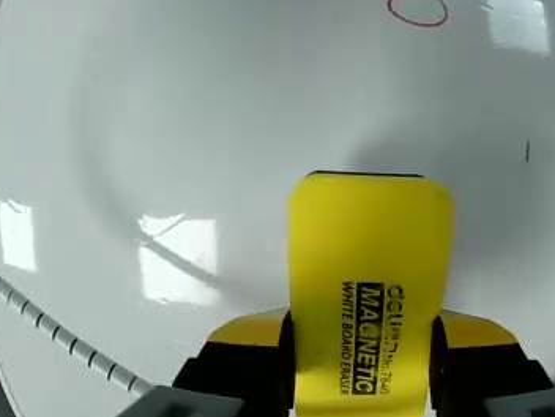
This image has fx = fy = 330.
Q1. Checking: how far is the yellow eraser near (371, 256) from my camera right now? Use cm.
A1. 8.9 centimetres.

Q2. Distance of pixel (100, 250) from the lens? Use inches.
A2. 7.2 inches.

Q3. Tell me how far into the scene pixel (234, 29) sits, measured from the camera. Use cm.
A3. 16.4 centimetres.

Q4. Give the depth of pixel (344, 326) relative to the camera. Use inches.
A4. 3.6 inches.

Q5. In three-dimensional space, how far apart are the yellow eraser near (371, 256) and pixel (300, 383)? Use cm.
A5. 4.8 centimetres.

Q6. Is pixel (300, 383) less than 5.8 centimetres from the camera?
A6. Nope.

